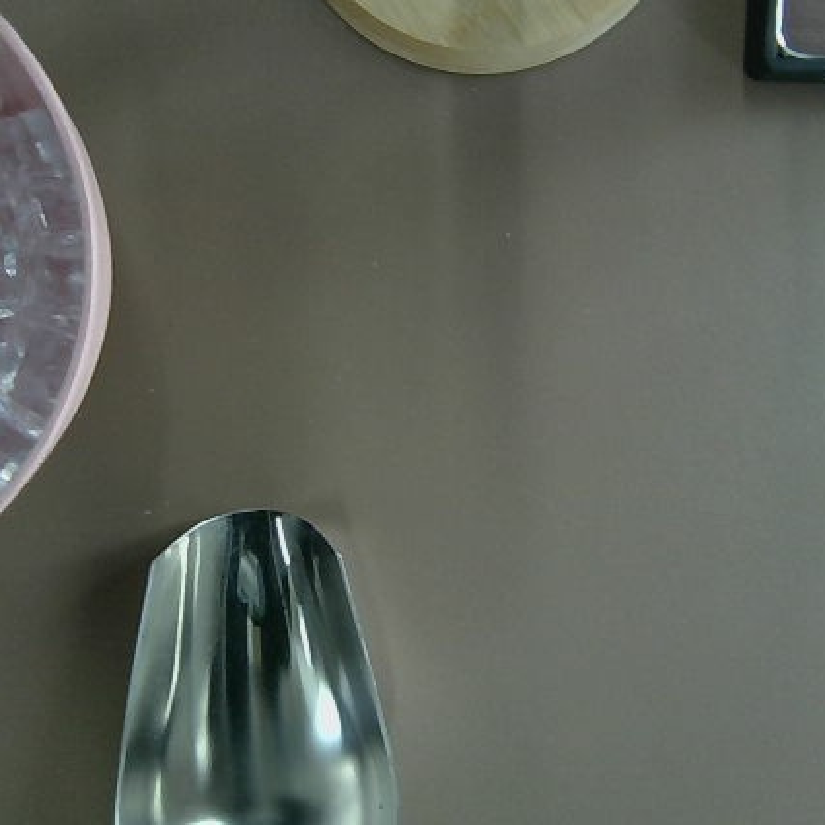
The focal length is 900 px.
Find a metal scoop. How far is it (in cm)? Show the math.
Pixel: (251, 713)
Endpoints: (133, 667), (368, 667)
Apparent size = 368 − 133 = 235 px
Real size ≈ 8.4 cm
Distance = focal length × real size / apparent size = 900 × 8.4 / 235 = 32.2 cm
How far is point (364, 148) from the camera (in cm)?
34.3
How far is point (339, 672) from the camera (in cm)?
32.5
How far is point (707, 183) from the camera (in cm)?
34.1
